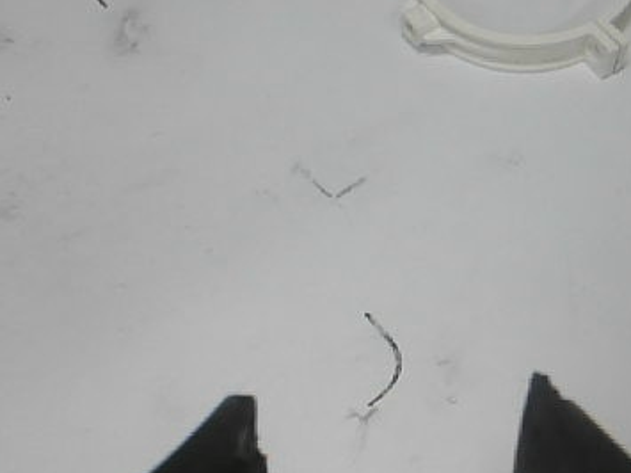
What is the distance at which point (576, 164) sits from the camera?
40.3cm

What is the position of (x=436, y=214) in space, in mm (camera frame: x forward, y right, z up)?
(397, 55, 10)

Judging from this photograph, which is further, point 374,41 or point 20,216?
point 374,41

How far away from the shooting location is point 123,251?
0.404 m

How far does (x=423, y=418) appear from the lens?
1.146 ft

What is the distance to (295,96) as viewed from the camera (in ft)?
1.443

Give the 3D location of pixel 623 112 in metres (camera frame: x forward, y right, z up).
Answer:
(0.415, 0.150, 0.060)

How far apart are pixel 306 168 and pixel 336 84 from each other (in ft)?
0.170

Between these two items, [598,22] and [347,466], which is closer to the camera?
[347,466]

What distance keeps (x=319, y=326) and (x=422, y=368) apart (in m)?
0.048

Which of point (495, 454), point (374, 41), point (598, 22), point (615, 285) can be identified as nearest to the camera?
point (495, 454)

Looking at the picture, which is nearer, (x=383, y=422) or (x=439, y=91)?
(x=383, y=422)

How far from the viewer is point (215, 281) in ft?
1.284

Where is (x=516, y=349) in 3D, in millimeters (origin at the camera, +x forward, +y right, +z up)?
(360, 84, -48)

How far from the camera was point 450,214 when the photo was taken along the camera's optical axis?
0.396m

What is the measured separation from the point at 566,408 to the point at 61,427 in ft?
0.962

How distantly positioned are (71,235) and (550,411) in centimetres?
33.3

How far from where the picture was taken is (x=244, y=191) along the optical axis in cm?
41.4

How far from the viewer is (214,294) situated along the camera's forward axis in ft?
1.274

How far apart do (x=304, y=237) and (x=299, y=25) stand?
12.8cm

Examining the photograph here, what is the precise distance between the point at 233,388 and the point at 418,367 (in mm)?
77

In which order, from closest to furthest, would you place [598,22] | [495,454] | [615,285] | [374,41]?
[495,454] → [615,285] → [598,22] → [374,41]

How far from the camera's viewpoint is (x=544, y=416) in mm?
110
